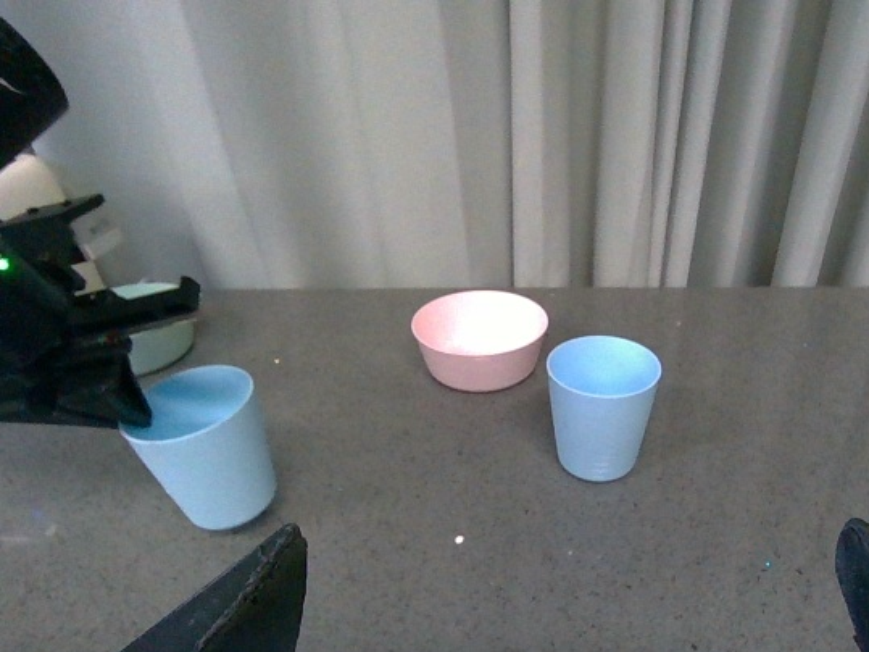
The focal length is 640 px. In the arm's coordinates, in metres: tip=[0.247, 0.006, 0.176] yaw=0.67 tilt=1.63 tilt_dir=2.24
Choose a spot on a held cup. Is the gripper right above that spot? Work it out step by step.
Held cup: at (207, 444)
Where the gripper would land: below the picture
Offset right in the picture ≈ -0.184 m
Offset up in the picture ≈ 0.226 m
Picture right, in the arm's axes = (cos(yaw), sin(yaw)) = (cos(0.67), sin(0.67)) = (0.784, 0.621)
Picture up, in the arm's axes = (-sin(yaw), cos(yaw)) = (-0.621, 0.784)
Move = offset right × picture right + offset up × picture up = -0.184 × (0.784, 0.621) + 0.226 × (-0.621, 0.784) = (-0.285, 0.063) m
New position = tip + move = (0.247, 0.006) + (-0.285, 0.063) = (-0.038, 0.069) m
Length of the move = √((-0.285)² + 0.063²) = 0.292 m
Lined up (within 0.02 m)? 0.292 ≥ 0.02, so no
